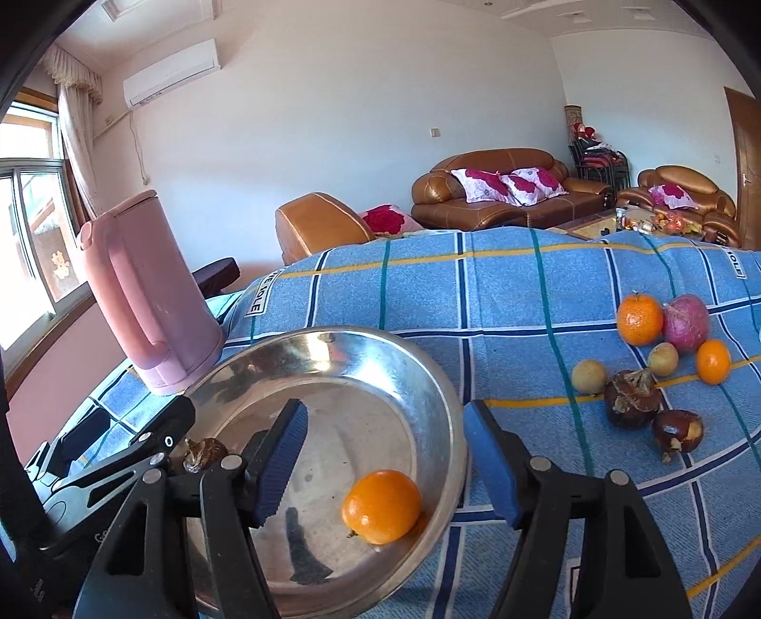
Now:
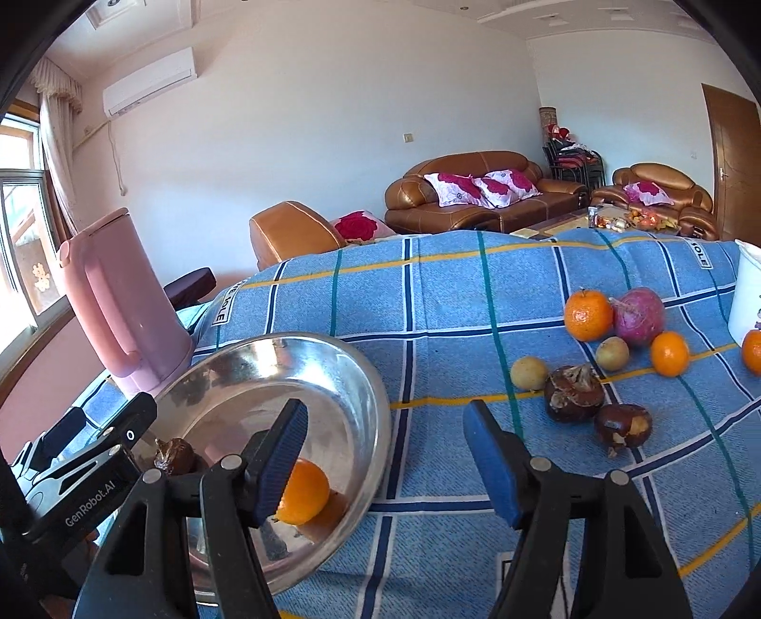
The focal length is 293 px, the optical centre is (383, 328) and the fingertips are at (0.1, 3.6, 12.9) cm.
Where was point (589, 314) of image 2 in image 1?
[643, 318]
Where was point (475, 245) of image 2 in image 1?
[529, 243]
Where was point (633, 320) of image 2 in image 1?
[683, 327]
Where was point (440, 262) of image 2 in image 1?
[495, 258]
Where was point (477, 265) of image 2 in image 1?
[532, 264]
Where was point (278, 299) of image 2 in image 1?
[320, 290]
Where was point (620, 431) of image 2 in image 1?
[678, 436]
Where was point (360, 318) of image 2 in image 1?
[411, 313]
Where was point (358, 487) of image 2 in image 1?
[436, 495]
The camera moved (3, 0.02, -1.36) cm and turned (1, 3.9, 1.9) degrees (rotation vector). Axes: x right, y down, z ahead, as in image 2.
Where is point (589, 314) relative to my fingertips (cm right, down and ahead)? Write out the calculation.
Match in image 1: (643, 318)
Lens distortion: too large to triangulate
Depth ≈ 19.4 cm
Right of the camera ≈ 16.6 cm
Down from the camera ≈ -1.1 cm
From the fingertips = (right, down, depth) - fingertips = (16.6, -1.1, 19.4) - (0.1, 3.6, 12.9) = (16.5, -4.7, 6.5) cm
Between the fingers? no
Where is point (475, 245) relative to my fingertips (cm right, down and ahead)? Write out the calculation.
Match in image 1: (529, 243)
Lens distortion: too large to triangulate
Depth ≈ 27.8 cm
Right of the camera ≈ 9.3 cm
Down from the camera ≈ -8.3 cm
From the fingertips = (right, down, depth) - fingertips = (9.3, -8.3, 27.8) - (0.1, 3.6, 12.9) = (9.2, -11.9, 14.9) cm
Between the fingers? no
